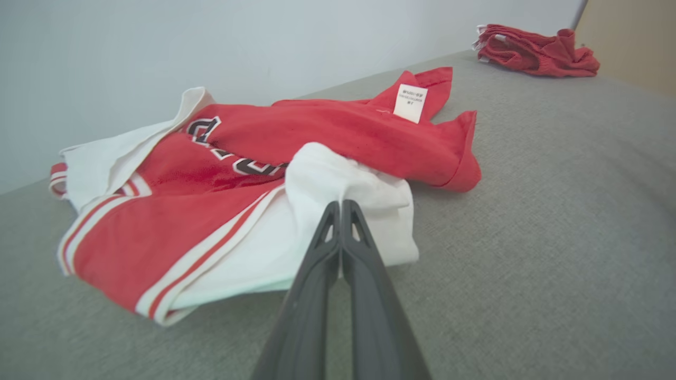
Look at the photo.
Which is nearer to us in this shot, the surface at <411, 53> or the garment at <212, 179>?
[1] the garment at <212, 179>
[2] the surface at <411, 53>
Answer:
1
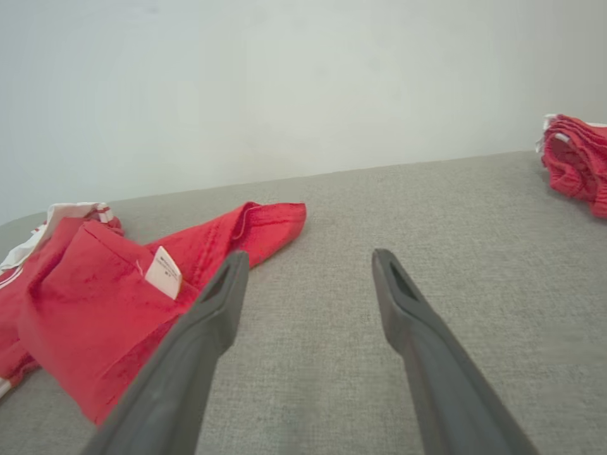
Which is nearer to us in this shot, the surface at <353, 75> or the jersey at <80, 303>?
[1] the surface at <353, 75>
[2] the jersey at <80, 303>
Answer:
2
